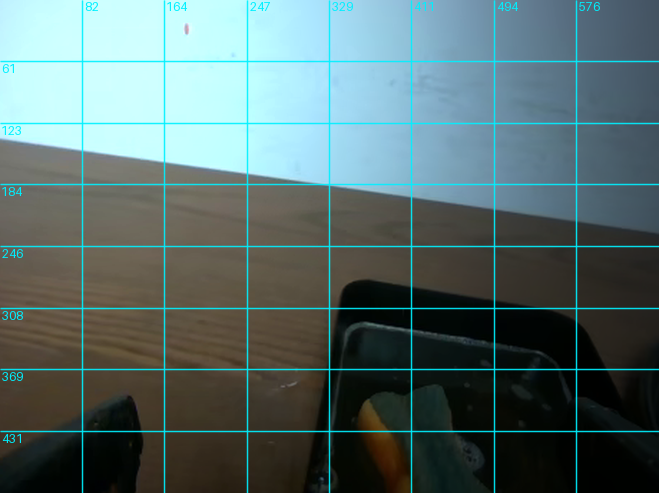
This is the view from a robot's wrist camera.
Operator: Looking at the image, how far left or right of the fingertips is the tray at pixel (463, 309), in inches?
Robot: right by 3.5 inches
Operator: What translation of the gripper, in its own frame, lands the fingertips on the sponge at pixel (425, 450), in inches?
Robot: right by 1.6 inches, down by 5.1 inches, forward by 4.2 inches
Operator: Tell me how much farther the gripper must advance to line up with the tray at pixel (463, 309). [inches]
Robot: 9.5 inches
